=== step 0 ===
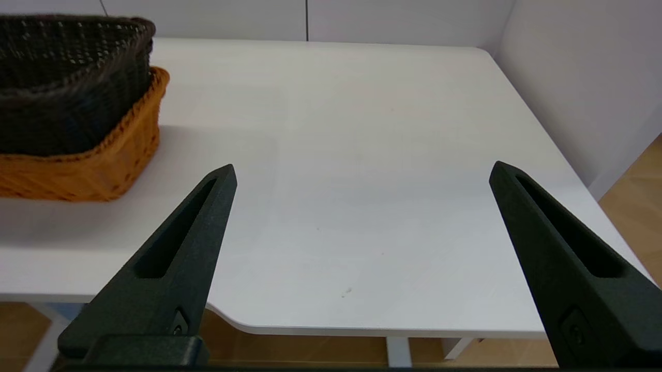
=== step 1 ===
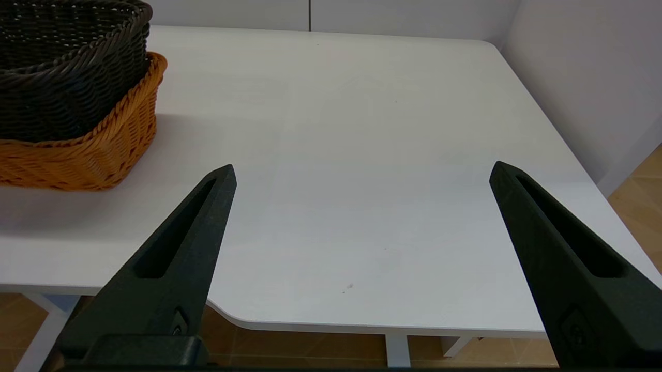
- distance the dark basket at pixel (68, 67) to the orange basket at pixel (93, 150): 75 millimeters
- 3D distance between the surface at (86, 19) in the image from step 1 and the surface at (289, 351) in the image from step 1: 815 millimeters
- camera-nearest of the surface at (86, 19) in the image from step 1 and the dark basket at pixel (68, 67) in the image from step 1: the dark basket at pixel (68, 67) in the image from step 1
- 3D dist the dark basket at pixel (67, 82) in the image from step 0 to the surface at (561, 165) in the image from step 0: 563 millimeters
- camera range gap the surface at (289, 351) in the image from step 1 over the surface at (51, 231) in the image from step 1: 555 millimeters
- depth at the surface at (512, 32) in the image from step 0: 661 millimeters
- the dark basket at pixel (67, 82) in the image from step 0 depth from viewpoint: 290 millimeters
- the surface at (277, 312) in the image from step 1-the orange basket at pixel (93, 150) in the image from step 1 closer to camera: the surface at (277, 312) in the image from step 1
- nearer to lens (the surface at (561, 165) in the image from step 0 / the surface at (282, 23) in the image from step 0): the surface at (561, 165) in the image from step 0
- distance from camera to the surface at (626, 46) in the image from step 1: 408 millimeters
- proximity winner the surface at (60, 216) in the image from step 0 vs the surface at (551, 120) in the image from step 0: the surface at (60, 216) in the image from step 0
